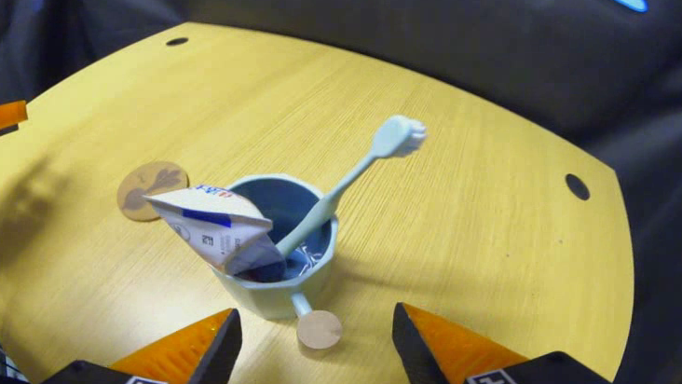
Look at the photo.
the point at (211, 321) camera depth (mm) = 123
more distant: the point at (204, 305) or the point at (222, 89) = point at (222, 89)
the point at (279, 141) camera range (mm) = 335
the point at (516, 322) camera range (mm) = 215
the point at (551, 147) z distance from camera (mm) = 407
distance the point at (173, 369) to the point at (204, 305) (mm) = 133
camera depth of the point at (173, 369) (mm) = 77
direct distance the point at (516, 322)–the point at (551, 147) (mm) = 345
